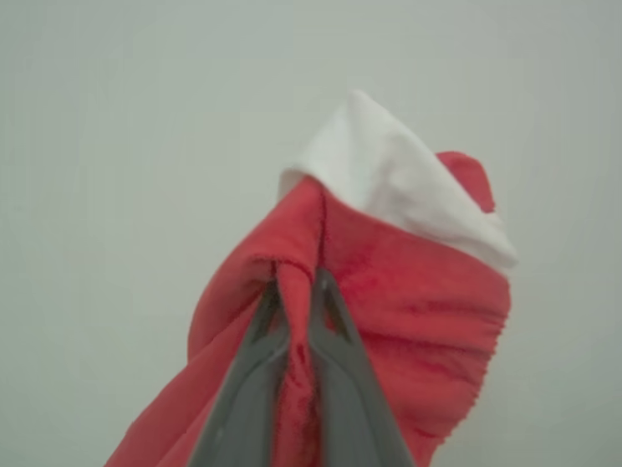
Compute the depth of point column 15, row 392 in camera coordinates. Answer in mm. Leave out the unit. 358
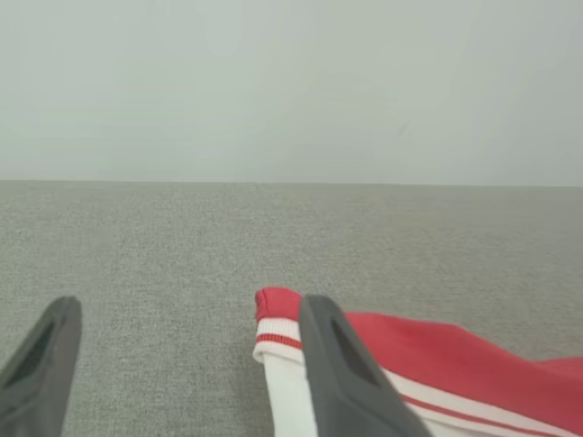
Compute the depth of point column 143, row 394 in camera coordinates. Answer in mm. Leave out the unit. 215
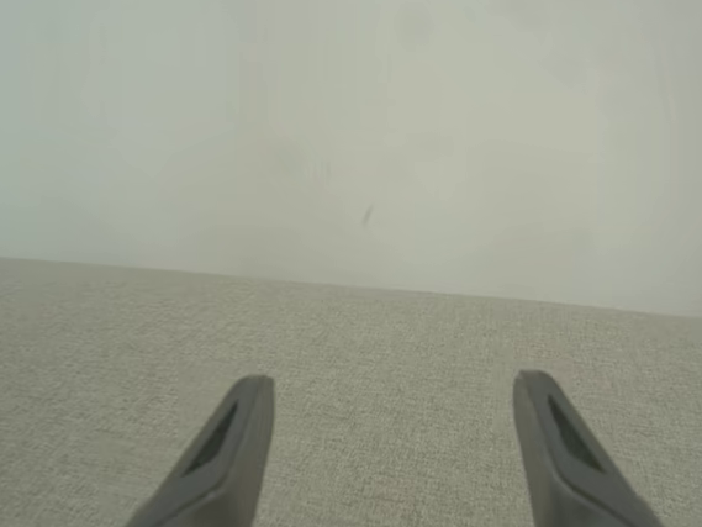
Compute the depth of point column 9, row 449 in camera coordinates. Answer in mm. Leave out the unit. 211
